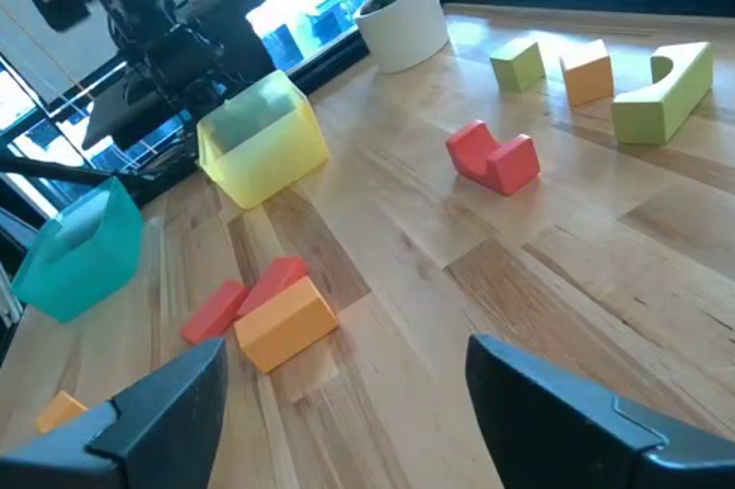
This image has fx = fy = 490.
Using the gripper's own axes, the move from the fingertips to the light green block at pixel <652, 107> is nineteen centimetres right, five centimetres up and twenty centimetres forward.
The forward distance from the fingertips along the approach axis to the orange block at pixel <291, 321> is nineteen centimetres.
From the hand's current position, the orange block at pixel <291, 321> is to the left.
